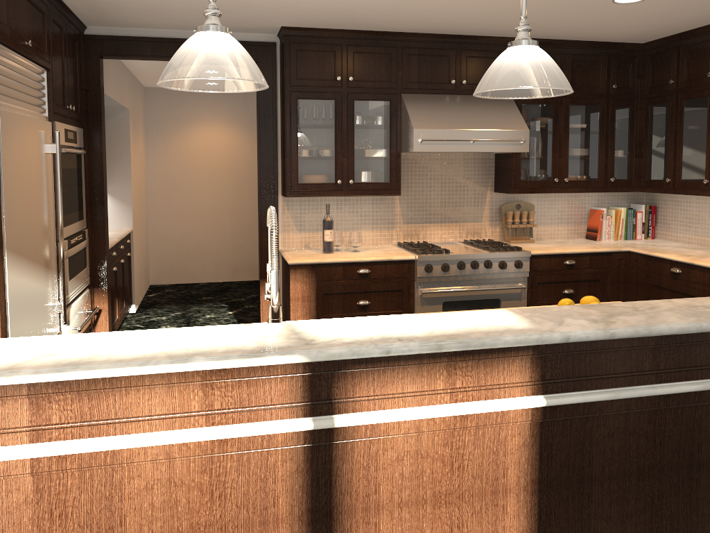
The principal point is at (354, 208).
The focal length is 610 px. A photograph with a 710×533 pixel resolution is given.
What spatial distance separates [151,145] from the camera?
26.2 feet

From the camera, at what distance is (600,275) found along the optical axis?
4.89m

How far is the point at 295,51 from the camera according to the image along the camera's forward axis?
4.53 metres

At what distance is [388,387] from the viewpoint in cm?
169

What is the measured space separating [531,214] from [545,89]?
10.8 ft

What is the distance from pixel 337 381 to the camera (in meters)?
1.65

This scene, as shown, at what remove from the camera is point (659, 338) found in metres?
1.86

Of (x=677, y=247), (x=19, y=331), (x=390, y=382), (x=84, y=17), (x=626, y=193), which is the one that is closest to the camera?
(x=390, y=382)

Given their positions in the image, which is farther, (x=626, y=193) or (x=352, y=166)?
(x=626, y=193)

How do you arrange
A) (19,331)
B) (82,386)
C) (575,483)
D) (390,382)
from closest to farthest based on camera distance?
1. (82,386)
2. (390,382)
3. (575,483)
4. (19,331)

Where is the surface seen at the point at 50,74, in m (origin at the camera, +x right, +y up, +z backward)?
(-1.75, 0.77, -3.52)

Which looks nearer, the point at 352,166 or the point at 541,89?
the point at 541,89

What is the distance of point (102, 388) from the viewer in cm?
151

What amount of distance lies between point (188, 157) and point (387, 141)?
13.7 ft

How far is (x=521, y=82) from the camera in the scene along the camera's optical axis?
1861 millimetres

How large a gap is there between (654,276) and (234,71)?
4074mm

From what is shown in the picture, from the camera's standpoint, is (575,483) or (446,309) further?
(446,309)

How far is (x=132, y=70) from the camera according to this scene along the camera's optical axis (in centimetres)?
654

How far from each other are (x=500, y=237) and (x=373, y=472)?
3868 millimetres

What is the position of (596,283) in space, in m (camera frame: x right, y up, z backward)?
(1.93, -0.60, -4.90)

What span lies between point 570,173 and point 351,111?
6.34 ft

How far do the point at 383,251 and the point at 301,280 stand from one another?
2.40 feet

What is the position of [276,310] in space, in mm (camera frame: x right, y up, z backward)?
(-258, -337, -2026)
